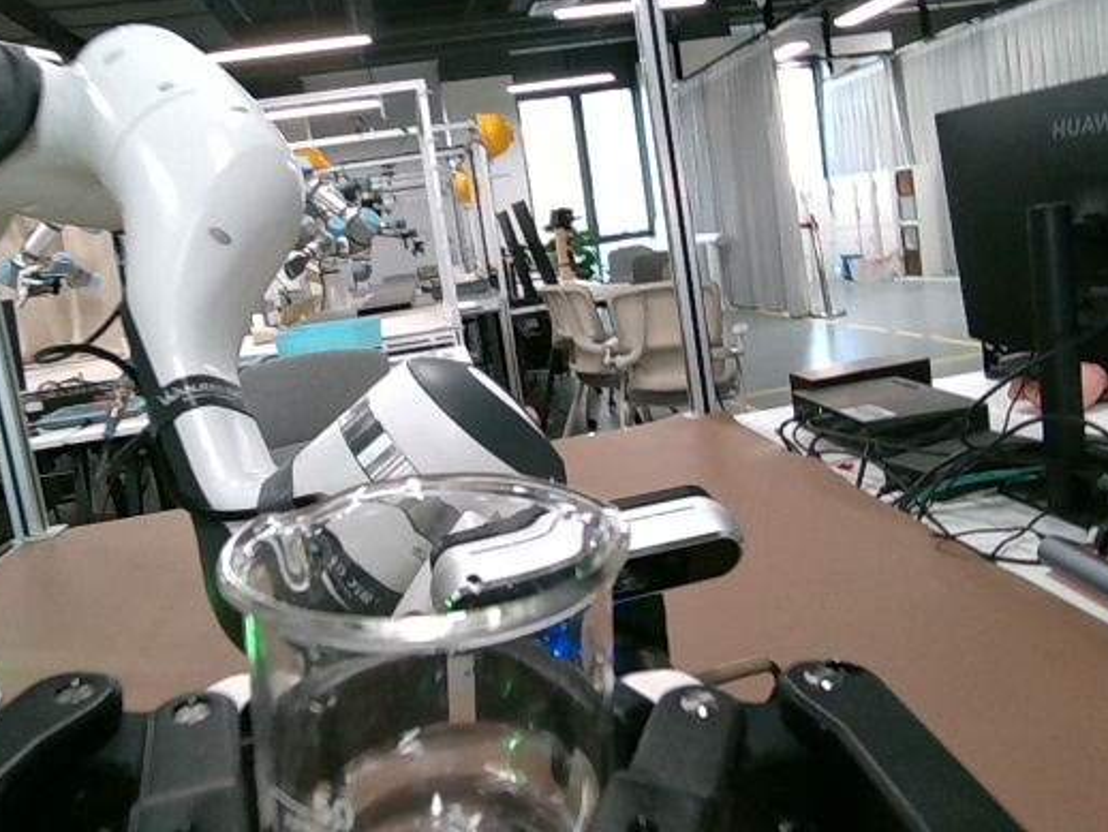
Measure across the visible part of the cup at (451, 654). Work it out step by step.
Actual size ≈ 4.7 cm
Opposite edges: (247, 654), (610, 654)
Apparent size = 610 - 247 = 363 px
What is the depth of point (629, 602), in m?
0.33
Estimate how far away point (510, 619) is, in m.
0.10
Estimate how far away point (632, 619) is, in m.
0.34
